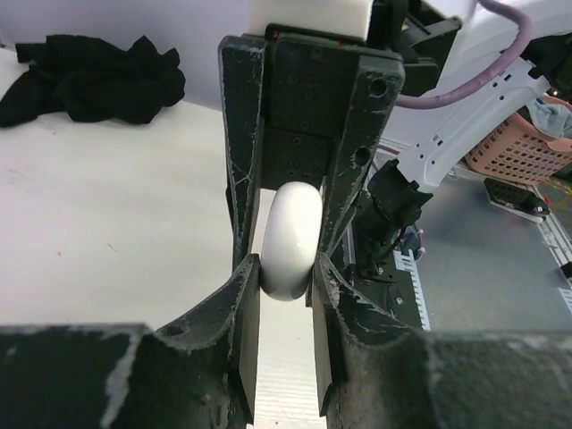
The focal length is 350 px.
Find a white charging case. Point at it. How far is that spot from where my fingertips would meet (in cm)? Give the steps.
Where the fingertips would meet: pixel (285, 259), depth ≈ 14.9 cm
White charging case: pixel (290, 223), depth ≈ 12.5 cm
Ahead = object depth − fingertip depth = 12.5 − 14.9 = -2.4 cm
Right of the fingertips ≈ 0.2 cm
Down from the fingertips ≈ -1.6 cm
Straight-line distance = √(ahead² + right² + down²) = √((-2.4)² + 0.2² + (-1.6)²) = 2.9 cm
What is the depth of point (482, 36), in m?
0.288
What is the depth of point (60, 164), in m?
0.509
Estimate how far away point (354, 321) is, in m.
0.078
